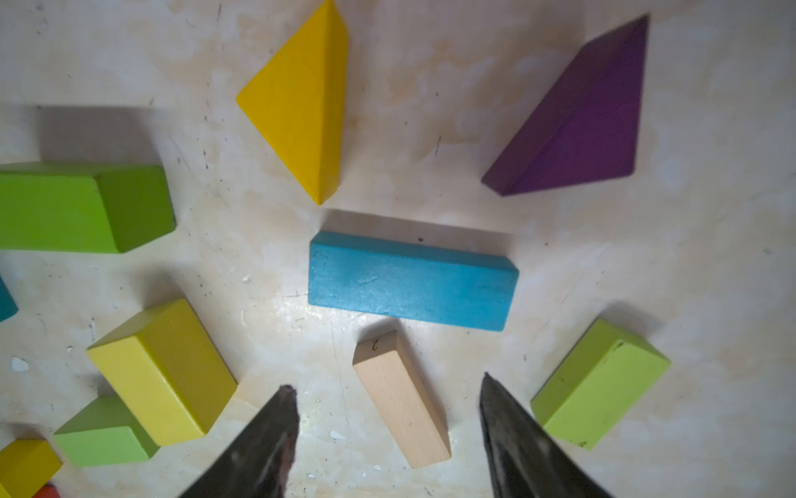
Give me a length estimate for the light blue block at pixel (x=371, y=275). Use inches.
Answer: ~3.5 inches
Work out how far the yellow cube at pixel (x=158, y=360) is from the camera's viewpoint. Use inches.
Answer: ~5.0 inches
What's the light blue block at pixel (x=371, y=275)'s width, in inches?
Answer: ~1.2 inches
